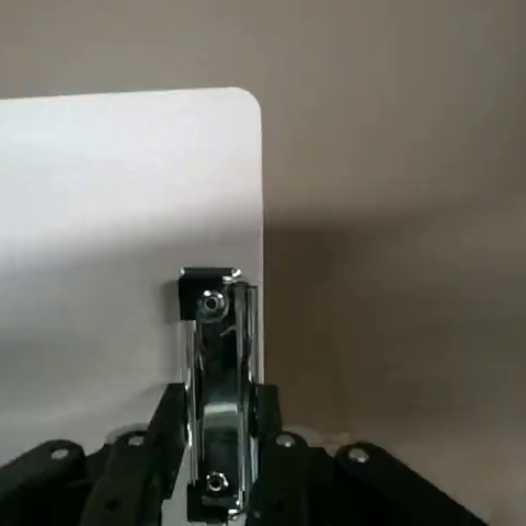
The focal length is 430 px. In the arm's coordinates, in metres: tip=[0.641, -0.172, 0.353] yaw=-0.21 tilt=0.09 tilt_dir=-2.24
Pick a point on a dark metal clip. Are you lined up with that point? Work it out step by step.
Dark metal clip: pixel (214, 379)
Spot straight below the gripper: (223, 406)
Offset right in the image ≈ -0.003 m
Offset up in the image ≈ 0.014 m
Image right, in the arm's axes = (cos(yaw), sin(yaw)) = (cos(-0.21), sin(-0.21)) = (0.978, -0.208)
Image up, in the arm's axes = (-sin(yaw), cos(yaw)) = (0.208, 0.978)
Move = offset right × image right + offset up × image up = -0.003 × (0.978, -0.208) + 0.014 × (0.208, 0.978) = (0.000, 0.014) m
Goal = tip + move = (0.641, -0.172) + (0.000, 0.014) = (0.641, -0.158) m
Length of the move = √(0.000² + 0.014²) = 0.014 m
Lined up (within 0.02 m)? 0.014 < 0.02, so yes
